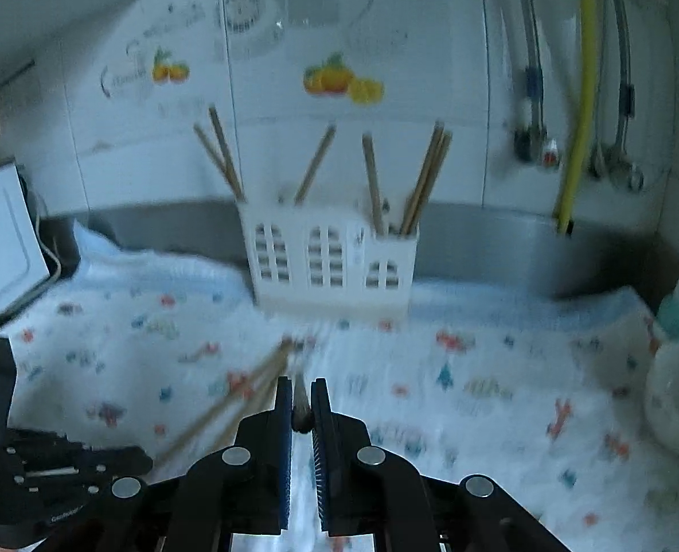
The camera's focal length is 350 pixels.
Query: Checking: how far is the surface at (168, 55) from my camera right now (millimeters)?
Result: about 387 mm
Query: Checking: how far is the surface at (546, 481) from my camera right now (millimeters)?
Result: about 215 mm
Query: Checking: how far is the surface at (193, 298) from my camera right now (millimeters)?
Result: about 458 mm
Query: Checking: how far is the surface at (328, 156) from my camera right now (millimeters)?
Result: about 441 mm
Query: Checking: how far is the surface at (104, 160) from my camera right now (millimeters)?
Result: about 478 mm
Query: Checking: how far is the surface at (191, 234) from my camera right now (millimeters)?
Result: about 502 mm
